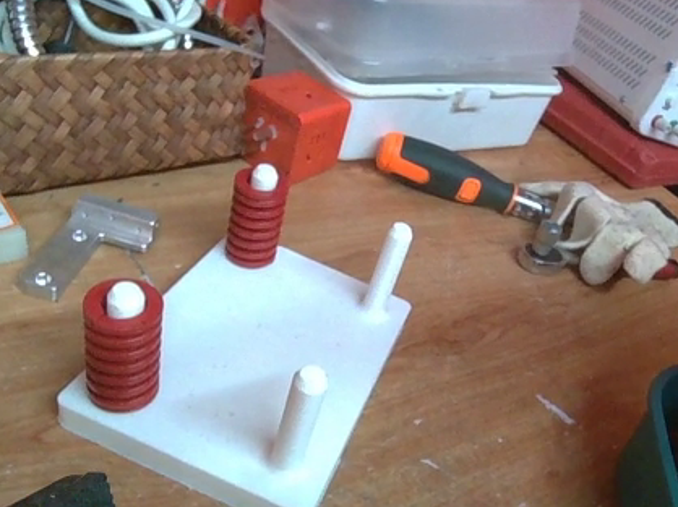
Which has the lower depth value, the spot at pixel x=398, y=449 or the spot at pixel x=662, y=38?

the spot at pixel x=398, y=449

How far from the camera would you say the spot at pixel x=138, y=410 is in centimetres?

28.4 cm

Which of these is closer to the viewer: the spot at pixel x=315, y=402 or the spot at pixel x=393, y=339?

the spot at pixel x=315, y=402

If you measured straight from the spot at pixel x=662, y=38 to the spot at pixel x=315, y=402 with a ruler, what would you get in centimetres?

56.8 cm

